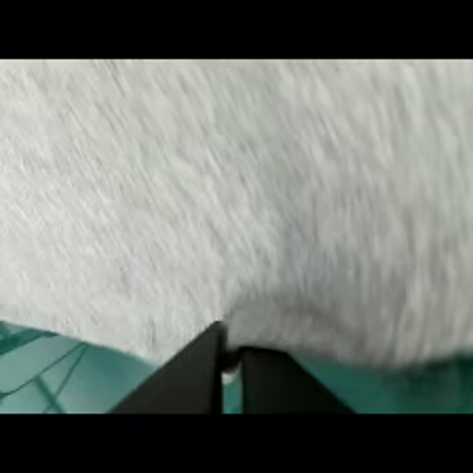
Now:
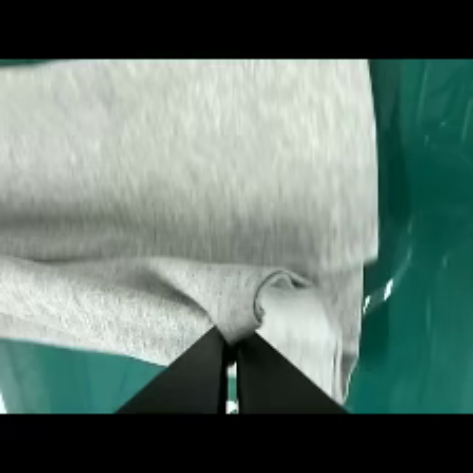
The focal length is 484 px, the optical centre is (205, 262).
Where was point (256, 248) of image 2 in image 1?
out of view
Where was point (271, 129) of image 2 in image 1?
out of view
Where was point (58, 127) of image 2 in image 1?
out of view
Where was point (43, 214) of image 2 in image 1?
out of view
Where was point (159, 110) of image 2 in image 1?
out of view
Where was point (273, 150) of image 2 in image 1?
out of view
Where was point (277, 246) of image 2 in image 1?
out of view
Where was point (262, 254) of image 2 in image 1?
out of view
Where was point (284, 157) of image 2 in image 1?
out of view
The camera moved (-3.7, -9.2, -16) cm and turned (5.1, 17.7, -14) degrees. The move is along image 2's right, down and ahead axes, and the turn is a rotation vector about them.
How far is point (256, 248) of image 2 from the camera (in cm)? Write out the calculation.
Same point in image 1: out of view, so can't triangulate
Depth ~ 22.2 cm
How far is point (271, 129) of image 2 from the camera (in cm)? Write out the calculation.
Same point in image 1: out of view, so can't triangulate
Depth ~ 20.2 cm
